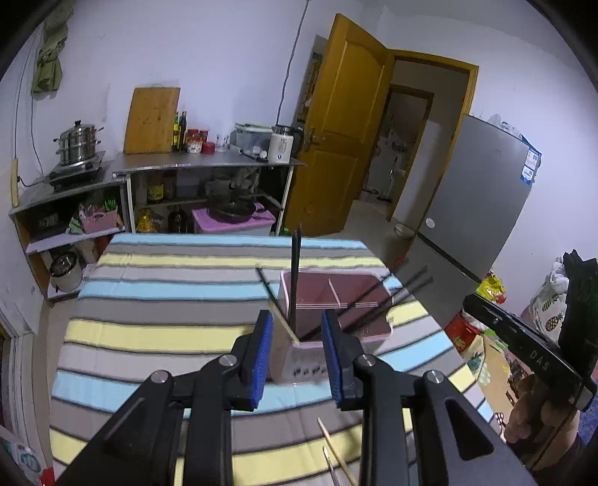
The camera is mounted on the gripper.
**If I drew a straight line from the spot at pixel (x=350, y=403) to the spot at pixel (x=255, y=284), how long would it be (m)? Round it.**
That's roughly 0.40 m.

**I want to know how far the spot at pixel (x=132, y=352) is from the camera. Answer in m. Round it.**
About 0.26 m from the camera.

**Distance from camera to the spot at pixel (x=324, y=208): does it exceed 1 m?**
yes

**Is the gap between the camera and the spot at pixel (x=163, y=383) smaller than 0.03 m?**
no

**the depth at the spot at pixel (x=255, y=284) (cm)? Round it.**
Roughly 45 cm.

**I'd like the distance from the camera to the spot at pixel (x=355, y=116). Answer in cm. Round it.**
157 cm, roughly.

